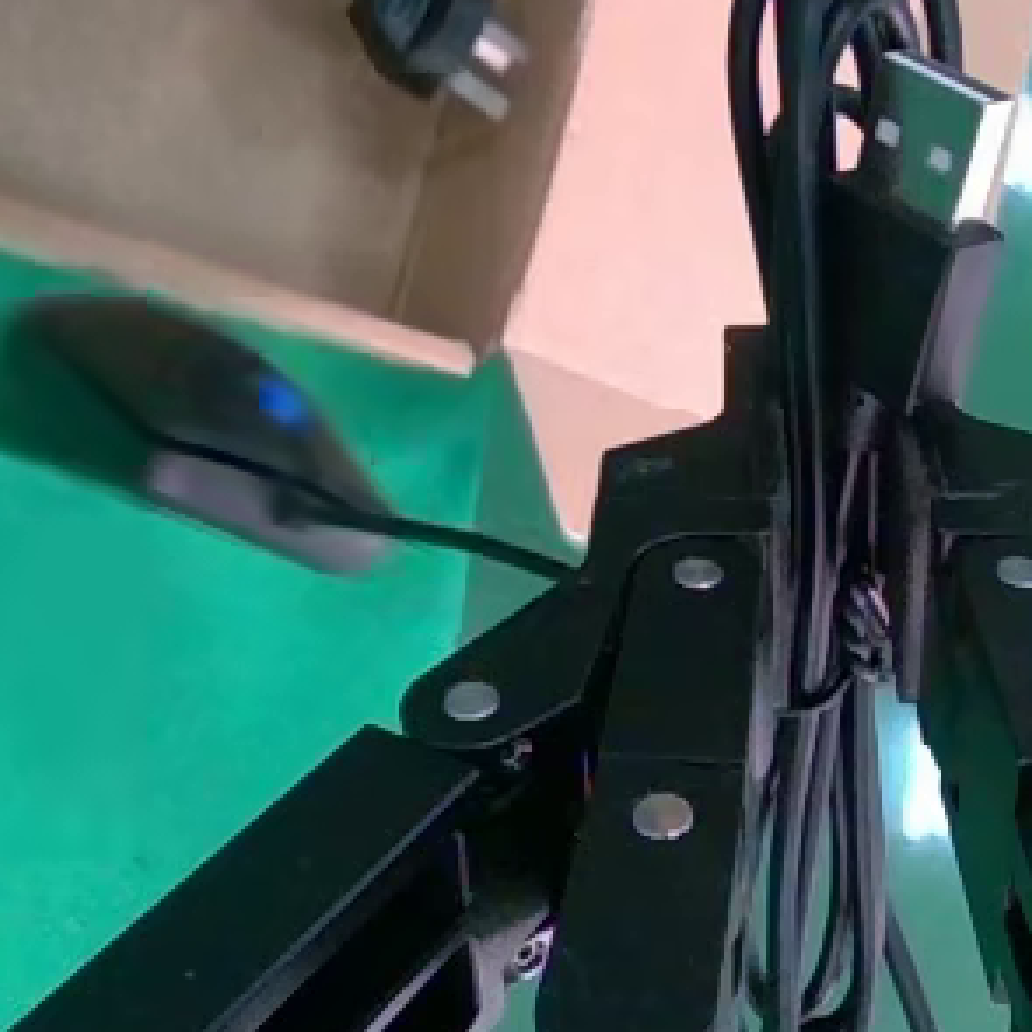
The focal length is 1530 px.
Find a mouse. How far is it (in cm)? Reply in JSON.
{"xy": [141, 404], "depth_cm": 36.7}
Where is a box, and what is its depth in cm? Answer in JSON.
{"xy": [19, 54], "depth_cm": 34.8}
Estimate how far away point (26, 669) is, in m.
0.36
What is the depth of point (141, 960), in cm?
8.0
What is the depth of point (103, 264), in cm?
35.4
